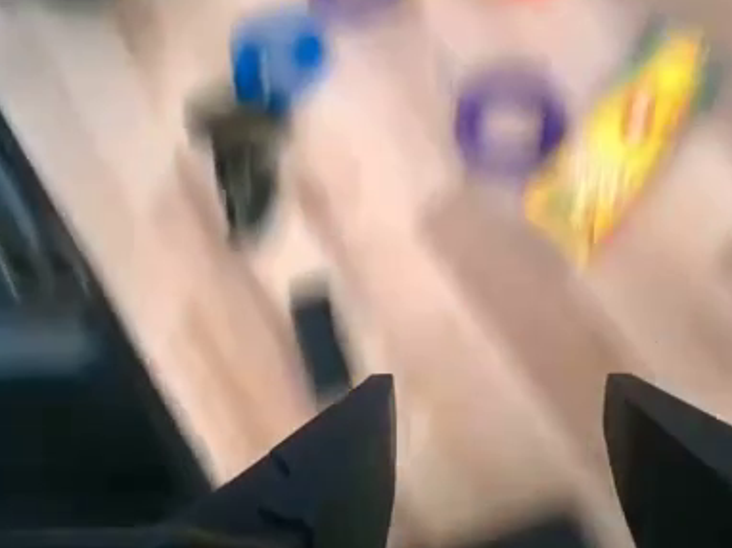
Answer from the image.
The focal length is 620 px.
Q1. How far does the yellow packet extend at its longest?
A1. 0.099 metres

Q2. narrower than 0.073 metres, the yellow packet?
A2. yes

